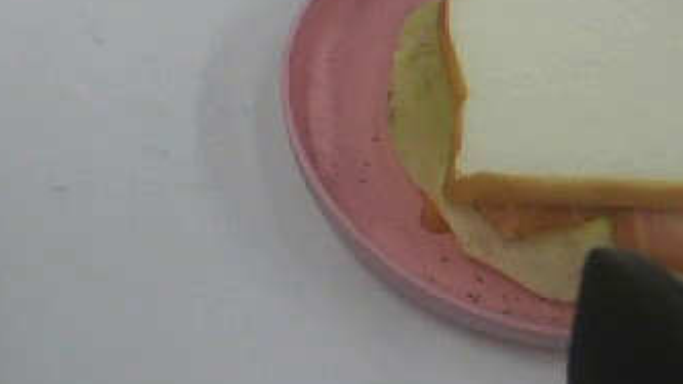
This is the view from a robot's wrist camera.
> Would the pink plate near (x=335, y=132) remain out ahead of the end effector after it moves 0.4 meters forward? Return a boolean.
false
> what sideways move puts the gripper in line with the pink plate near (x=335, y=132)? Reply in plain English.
Maybe 0.032 meters to the right.
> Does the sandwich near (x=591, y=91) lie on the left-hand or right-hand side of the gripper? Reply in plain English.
Right for the sandwich near (x=591, y=91).
